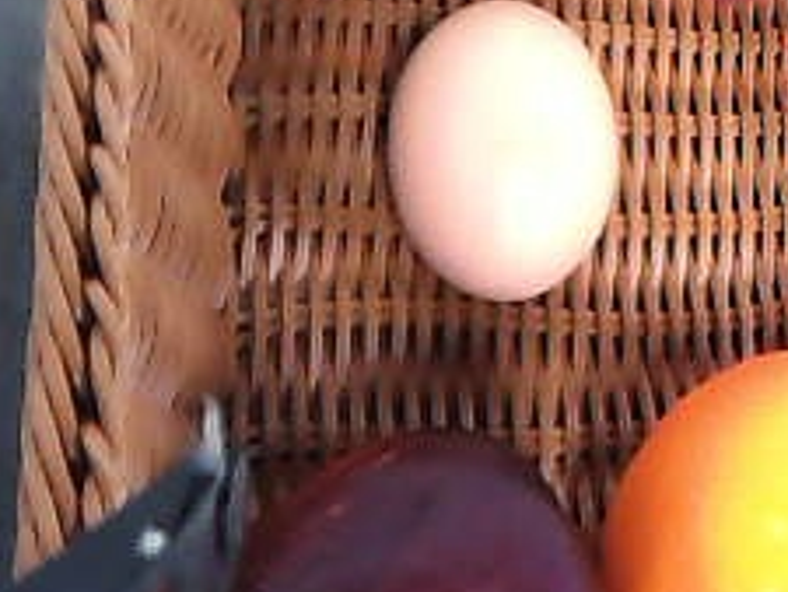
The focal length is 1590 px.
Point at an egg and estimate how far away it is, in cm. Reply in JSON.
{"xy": [499, 120], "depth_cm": 29.1}
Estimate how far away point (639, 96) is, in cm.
34.6
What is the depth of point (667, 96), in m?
0.351
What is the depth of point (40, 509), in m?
0.225
